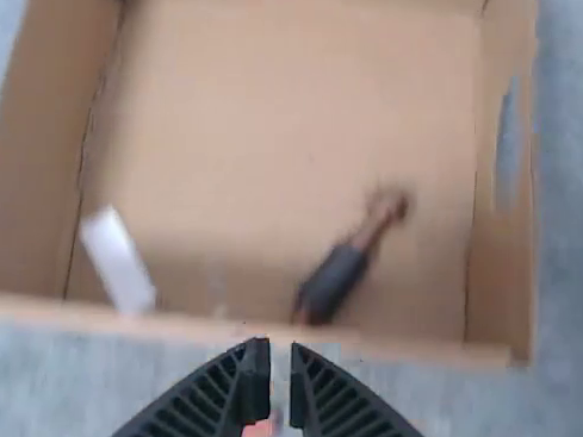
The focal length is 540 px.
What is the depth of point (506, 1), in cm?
23.1
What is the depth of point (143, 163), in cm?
25.6
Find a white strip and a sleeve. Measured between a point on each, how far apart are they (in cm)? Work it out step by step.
White strip: pixel (119, 261), depth: about 24.9 cm
Sleeve: pixel (345, 263), depth: about 22.9 cm
Offset in the image plane: about 10.2 cm
Depth offset = 24.9 - 22.9 = 2.0 cm
Distance = sqrt(offset in the image plane^2 + depth offset^2) = sqrt(10.2^2 + 2.0^2) = 10.4 cm
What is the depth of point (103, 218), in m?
0.253
